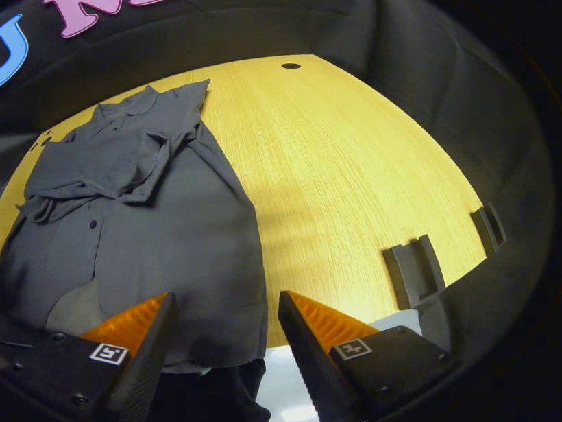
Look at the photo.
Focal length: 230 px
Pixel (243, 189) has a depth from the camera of 10 inches.
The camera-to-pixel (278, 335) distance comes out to 7 inches.
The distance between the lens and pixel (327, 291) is 8 inches.
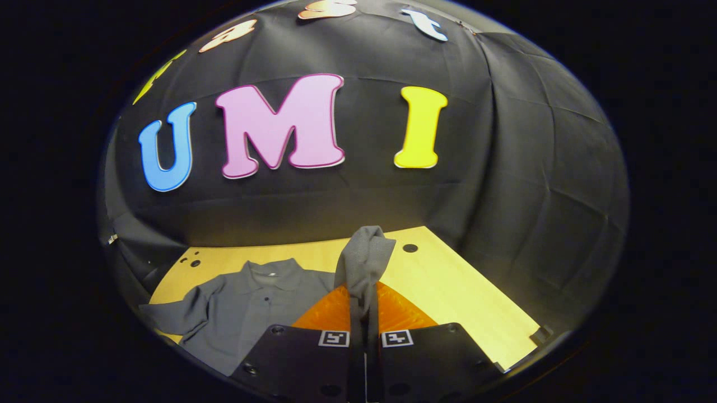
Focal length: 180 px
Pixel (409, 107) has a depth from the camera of 17 inches.
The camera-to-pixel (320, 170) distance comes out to 19 inches.
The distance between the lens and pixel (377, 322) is 3 inches.
